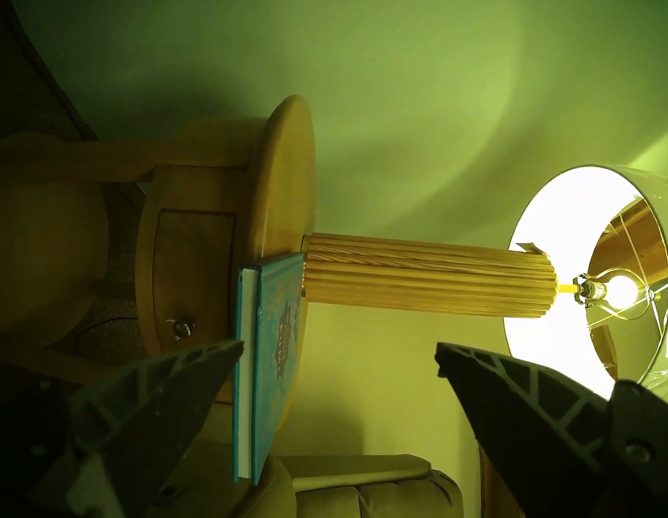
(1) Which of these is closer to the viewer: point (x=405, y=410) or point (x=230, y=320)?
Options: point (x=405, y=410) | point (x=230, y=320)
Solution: point (x=230, y=320)
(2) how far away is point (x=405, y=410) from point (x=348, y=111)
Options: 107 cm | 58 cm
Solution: 107 cm
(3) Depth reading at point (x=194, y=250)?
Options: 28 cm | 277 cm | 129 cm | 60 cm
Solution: 28 cm
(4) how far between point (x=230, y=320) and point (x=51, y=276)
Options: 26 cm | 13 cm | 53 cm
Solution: 53 cm
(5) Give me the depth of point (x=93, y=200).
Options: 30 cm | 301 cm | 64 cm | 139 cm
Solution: 64 cm
